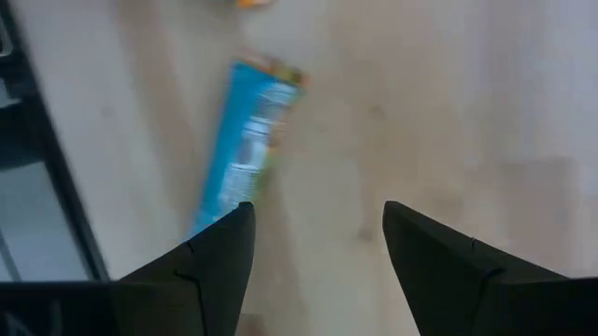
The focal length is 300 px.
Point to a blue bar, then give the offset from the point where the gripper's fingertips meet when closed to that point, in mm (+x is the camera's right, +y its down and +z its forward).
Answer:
(245, 140), offset (-34, -30, 29)

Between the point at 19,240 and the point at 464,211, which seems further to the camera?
the point at 19,240

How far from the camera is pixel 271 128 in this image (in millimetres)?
139

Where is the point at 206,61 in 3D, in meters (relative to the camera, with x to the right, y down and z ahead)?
(-0.048, -0.055, 0.159)

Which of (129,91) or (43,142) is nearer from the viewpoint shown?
(129,91)

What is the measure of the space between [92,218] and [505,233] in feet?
0.82

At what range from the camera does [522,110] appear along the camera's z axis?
0.13 meters

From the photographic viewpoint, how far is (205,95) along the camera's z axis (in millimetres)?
164

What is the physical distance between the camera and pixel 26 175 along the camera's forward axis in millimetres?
209

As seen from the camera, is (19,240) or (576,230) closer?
(576,230)

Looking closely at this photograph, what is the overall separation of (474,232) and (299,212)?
0.290 feet

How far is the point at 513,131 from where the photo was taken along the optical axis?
134 mm

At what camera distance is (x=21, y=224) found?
0.729 ft

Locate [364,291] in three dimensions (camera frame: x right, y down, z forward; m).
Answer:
(0.038, 0.071, 0.171)

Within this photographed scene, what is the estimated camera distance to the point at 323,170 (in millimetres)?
159

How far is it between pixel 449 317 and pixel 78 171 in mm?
223

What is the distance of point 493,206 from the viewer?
0.14 m

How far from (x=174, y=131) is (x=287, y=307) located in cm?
12.5
